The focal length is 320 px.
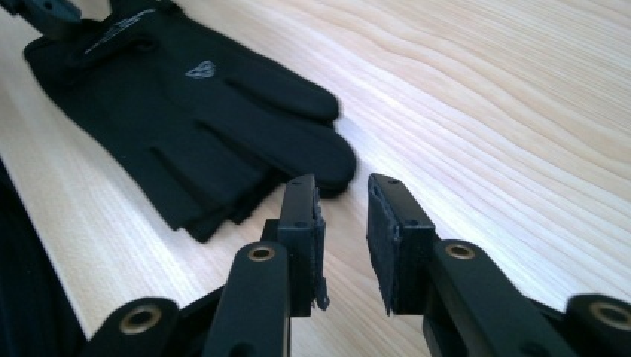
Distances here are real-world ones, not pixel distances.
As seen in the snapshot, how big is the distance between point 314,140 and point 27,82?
0.232m

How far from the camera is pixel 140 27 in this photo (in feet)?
0.672

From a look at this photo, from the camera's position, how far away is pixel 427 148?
0.576ft

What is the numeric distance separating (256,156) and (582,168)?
0.535ft

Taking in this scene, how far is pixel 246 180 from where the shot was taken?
15.9 centimetres

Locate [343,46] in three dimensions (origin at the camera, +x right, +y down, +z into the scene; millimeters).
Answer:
(19, -89, 218)

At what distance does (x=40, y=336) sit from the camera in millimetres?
173

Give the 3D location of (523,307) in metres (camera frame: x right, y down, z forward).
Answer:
(0.035, 0.022, 0.054)

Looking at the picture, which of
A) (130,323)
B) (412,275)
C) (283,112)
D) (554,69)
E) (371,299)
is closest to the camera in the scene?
(130,323)

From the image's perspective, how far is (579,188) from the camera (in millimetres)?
157

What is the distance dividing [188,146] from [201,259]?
5.8 centimetres

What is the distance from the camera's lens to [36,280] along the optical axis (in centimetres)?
19.4

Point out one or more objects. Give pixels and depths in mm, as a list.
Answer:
- glove (223, 134): 166 mm

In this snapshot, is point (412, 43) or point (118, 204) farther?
point (412, 43)

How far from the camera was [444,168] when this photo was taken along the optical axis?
16.9cm

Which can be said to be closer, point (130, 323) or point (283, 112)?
point (130, 323)

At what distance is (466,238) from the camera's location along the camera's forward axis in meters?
0.151

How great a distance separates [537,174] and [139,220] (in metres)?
0.209
